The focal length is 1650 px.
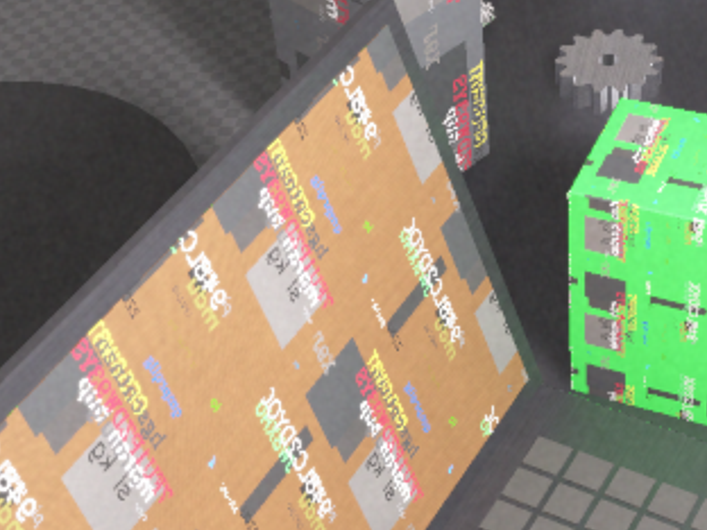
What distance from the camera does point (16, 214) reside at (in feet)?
2.814

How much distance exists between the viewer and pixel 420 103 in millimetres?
642

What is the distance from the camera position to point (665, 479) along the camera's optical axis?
67.7cm

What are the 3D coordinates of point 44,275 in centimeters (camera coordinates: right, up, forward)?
(-15.2, -0.5, 82.1)

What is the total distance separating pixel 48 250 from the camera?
2.737 ft

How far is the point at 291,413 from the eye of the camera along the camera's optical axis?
59.2 cm

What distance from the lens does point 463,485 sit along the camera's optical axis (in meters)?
0.681

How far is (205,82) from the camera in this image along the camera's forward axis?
933 millimetres

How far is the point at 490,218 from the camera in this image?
82.4cm

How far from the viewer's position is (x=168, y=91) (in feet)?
3.051
